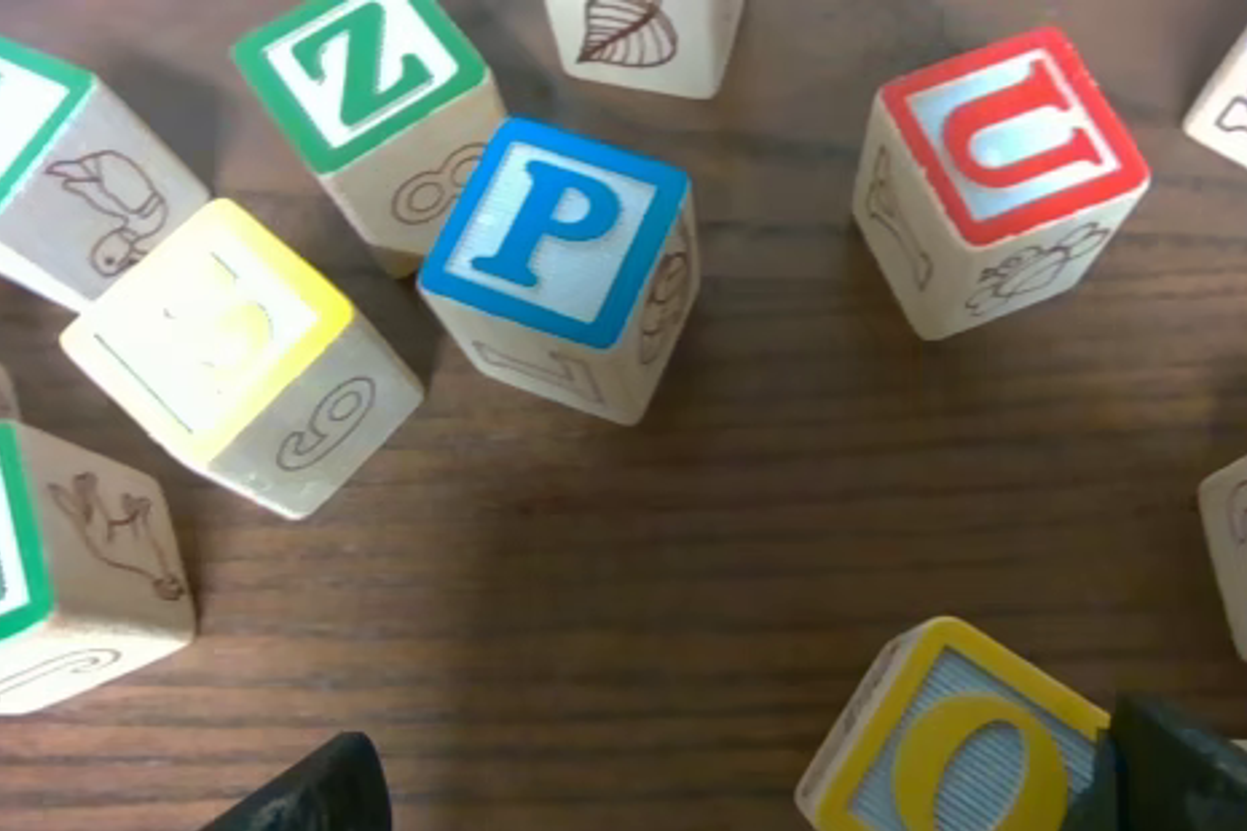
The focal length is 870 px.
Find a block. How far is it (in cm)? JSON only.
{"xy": [226, 344], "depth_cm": 11.6}
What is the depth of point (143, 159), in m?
0.140
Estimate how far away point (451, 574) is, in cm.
13.7
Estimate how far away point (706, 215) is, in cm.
15.4
